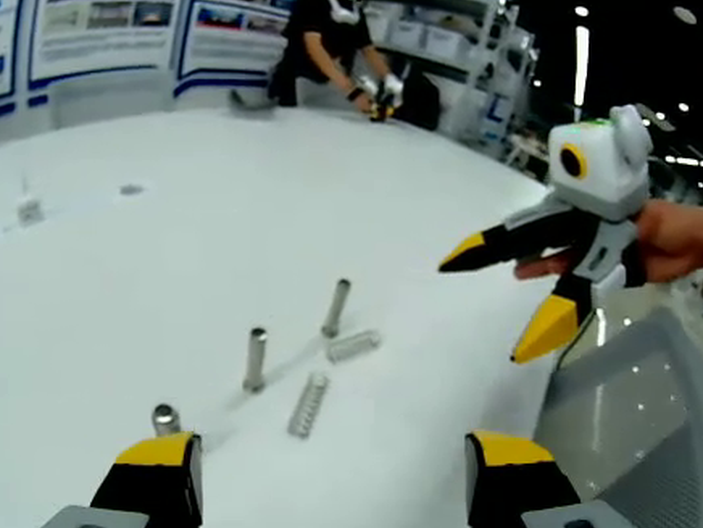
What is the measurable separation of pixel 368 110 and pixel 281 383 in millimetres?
1461

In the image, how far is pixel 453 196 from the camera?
2.611ft

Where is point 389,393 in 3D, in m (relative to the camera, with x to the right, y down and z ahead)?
(0.032, 0.106, 0.269)

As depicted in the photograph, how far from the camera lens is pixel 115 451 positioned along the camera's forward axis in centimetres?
15.9

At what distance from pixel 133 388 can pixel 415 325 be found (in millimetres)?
273

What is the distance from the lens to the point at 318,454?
0.208 m

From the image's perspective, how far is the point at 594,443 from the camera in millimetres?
232

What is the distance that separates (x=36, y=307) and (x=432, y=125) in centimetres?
245.0

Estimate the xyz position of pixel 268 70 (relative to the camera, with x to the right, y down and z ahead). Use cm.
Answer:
(-63.1, -154.5, 235.3)

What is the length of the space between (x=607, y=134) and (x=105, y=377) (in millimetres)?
403

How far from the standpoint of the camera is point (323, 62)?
50.21 inches

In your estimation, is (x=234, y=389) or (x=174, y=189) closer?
(x=234, y=389)

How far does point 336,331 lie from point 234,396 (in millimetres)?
113

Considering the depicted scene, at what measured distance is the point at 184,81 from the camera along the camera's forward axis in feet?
6.128

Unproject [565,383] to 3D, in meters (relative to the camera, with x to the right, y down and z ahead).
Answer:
(0.249, 0.133, 0.322)

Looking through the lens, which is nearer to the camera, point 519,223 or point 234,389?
point 234,389

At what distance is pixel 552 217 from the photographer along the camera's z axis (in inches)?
9.56

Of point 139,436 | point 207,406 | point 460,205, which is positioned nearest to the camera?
point 139,436

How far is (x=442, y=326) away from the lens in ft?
1.185

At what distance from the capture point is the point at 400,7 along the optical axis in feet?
8.368

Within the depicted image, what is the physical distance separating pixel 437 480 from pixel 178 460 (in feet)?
0.668

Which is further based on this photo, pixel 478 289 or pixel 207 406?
pixel 478 289

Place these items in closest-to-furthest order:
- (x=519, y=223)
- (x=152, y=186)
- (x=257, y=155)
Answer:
(x=519, y=223) → (x=152, y=186) → (x=257, y=155)
